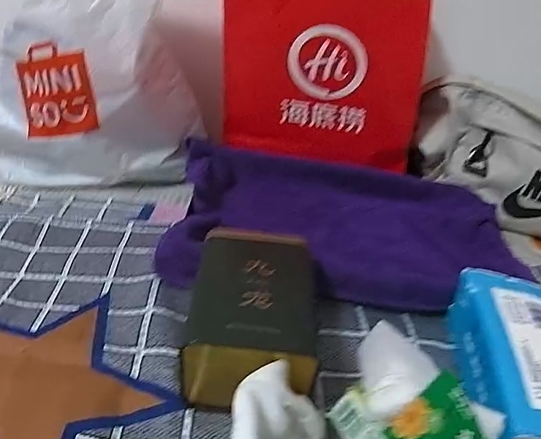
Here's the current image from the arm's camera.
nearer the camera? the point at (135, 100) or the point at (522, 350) the point at (522, 350)
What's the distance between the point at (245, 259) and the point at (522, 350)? 21 cm
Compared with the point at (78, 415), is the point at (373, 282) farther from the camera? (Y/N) Y
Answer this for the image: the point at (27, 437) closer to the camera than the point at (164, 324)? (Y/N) Y
